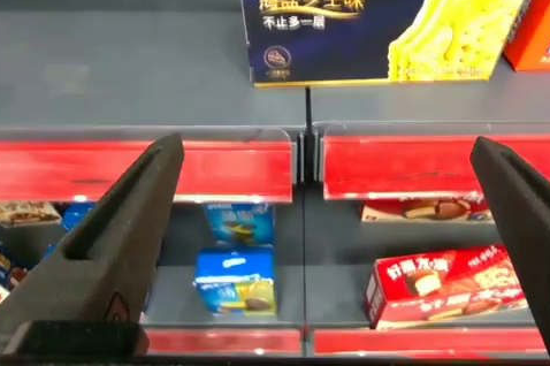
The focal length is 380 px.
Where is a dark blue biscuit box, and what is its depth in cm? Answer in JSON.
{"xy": [234, 274], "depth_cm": 46.8}
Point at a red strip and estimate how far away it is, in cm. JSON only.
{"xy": [375, 164], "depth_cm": 23.6}
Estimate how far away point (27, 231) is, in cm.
62.6
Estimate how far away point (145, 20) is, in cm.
31.2
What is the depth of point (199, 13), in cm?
31.9
